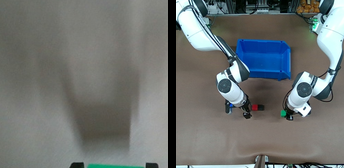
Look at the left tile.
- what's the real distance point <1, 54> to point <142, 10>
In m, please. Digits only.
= 0.097
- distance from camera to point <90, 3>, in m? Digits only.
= 0.175
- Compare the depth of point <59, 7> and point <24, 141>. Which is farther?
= point <24, 141>
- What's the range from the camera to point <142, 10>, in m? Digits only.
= 0.175
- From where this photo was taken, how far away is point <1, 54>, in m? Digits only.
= 0.187
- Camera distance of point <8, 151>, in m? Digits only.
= 0.209
